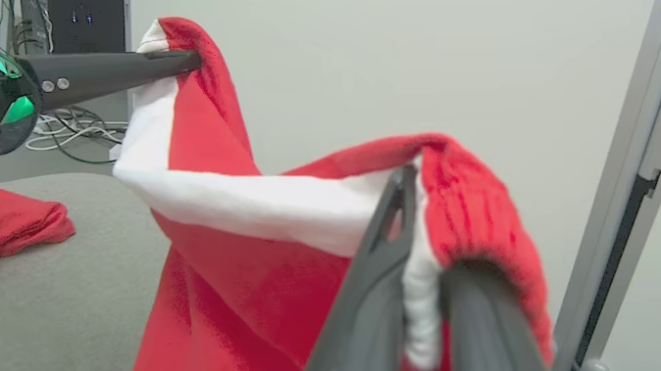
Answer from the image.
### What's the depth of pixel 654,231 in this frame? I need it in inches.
18.5

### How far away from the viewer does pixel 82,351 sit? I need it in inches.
15.1

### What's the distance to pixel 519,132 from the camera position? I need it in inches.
21.4

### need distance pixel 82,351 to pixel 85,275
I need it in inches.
3.9

